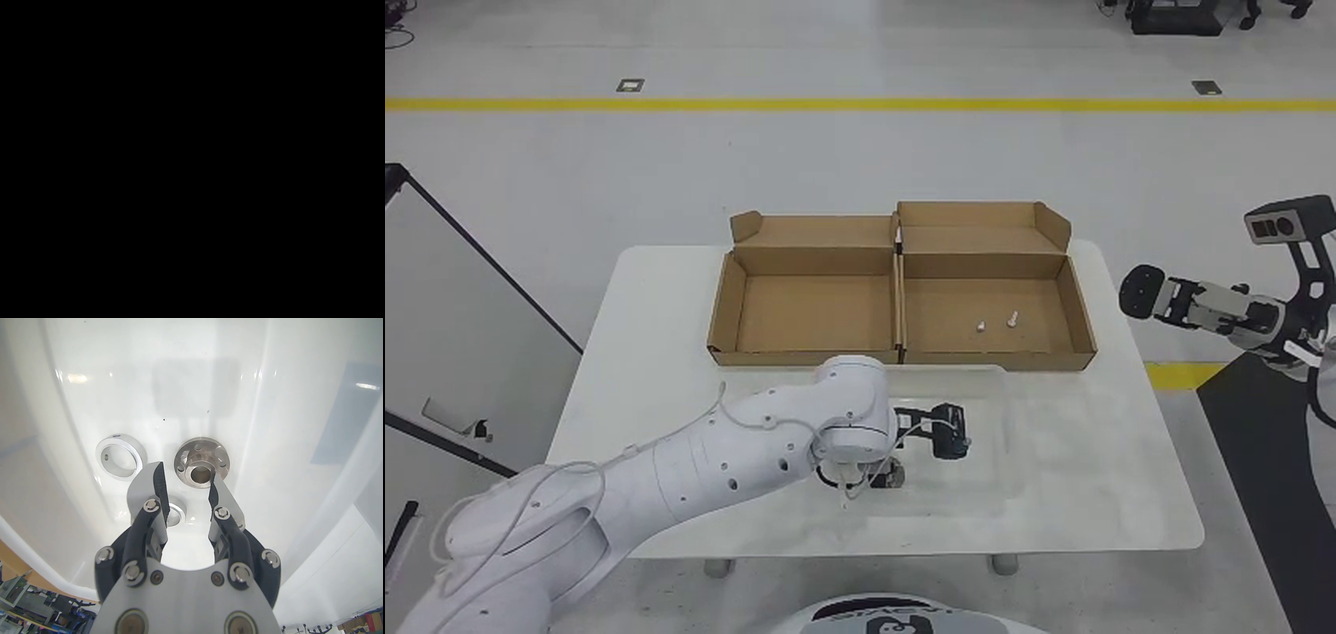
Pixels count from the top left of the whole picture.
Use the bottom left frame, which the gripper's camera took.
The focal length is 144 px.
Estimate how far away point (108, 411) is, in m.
0.13
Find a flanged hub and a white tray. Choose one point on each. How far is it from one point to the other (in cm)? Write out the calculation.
Flanged hub: pixel (201, 465), depth ≈ 13.4 cm
White tray: pixel (192, 386), depth ≈ 11.5 cm
Difference in the image plane ≈ 6.4 cm
Depth difference = 13.4 − 11.5 = 1.9 cm
Total distance = √(difference in the image plane² + depth difference²) = √(6.4² + 1.9²) = 6.7 cm
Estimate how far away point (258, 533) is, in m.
0.21
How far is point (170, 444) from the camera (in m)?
0.14
